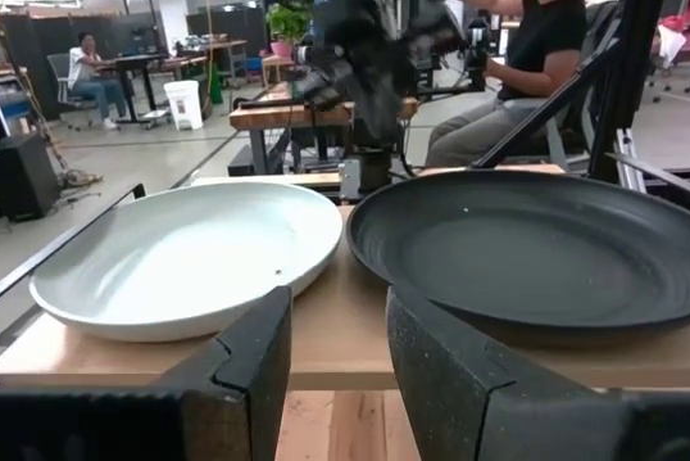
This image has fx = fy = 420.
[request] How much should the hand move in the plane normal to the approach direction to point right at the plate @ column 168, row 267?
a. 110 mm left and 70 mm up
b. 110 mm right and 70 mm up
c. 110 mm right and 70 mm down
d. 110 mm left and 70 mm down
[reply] d
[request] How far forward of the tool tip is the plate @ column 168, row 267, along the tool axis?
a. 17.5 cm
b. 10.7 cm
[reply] a
